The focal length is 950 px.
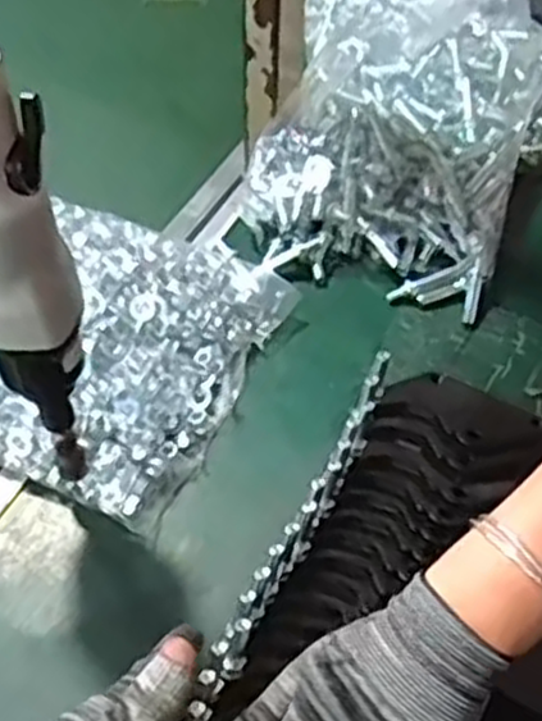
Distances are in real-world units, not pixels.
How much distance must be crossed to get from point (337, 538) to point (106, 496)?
134 millimetres

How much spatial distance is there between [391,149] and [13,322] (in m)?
0.335

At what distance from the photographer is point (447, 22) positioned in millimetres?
714

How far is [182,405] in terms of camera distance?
0.579 m

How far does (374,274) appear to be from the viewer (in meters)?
0.669

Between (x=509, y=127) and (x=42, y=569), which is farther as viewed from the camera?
(x=509, y=127)

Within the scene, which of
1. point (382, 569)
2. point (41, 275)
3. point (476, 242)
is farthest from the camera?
point (476, 242)

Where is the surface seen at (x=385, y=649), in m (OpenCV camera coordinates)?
(0.054, 0.138, 0.440)

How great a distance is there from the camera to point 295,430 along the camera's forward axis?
593 mm

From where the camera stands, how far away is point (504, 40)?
74.5 cm

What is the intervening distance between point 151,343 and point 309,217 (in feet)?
0.477

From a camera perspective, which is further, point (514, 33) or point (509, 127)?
point (514, 33)

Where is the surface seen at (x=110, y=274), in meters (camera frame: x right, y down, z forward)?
(-0.099, -0.052, 0.605)

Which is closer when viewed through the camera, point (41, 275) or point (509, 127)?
point (41, 275)

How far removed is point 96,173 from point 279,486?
1.068 ft

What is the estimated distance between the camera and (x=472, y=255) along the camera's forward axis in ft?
2.136

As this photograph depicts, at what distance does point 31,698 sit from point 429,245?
1.283 feet

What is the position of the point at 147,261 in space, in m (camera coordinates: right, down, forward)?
(-0.077, -0.061, 0.615)

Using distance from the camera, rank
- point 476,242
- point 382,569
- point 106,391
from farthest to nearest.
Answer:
point 476,242
point 106,391
point 382,569

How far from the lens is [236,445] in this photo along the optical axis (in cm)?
58.3

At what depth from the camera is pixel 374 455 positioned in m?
0.553

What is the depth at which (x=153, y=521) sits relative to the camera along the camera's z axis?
54.7cm

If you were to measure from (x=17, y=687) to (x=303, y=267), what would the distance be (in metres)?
0.329
